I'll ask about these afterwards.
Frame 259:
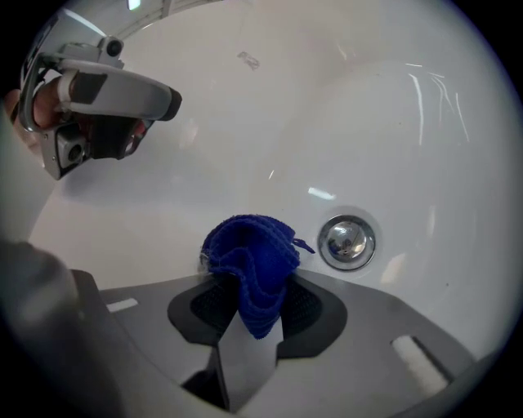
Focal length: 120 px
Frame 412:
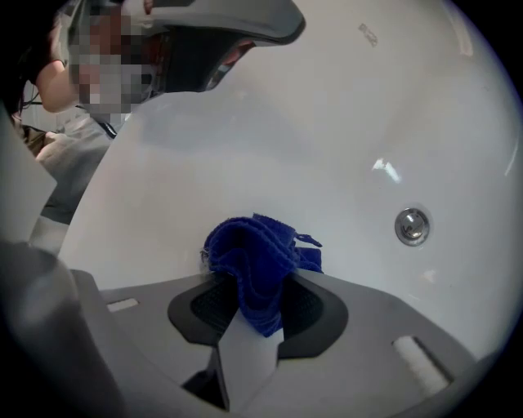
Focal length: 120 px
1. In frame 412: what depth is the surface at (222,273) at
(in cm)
8.7 centimetres
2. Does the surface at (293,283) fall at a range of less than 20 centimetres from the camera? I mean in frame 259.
yes
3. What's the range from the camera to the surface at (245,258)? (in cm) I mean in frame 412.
8.8 centimetres
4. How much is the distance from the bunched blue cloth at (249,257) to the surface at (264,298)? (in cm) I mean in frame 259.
3.4 centimetres
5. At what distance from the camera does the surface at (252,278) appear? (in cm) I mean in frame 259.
8.3 centimetres
